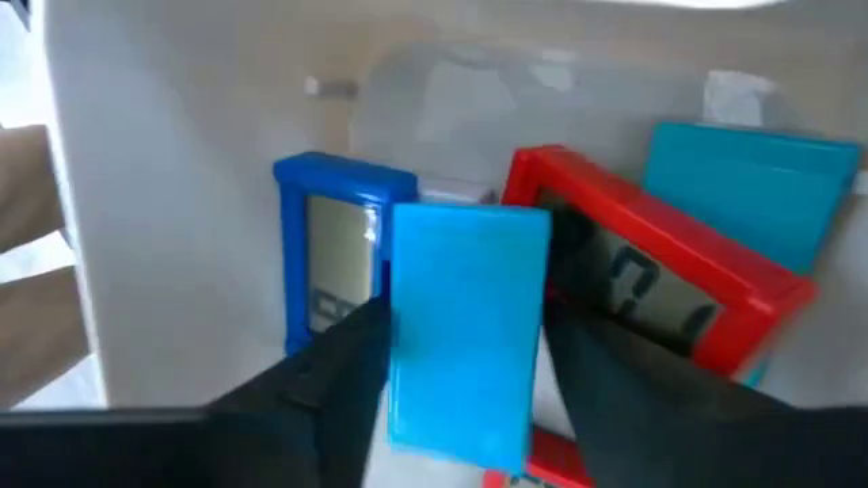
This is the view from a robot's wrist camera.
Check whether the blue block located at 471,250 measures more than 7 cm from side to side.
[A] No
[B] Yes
[A]

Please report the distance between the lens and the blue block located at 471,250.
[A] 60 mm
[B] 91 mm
[B]

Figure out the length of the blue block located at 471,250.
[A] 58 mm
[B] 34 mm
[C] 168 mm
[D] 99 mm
[A]

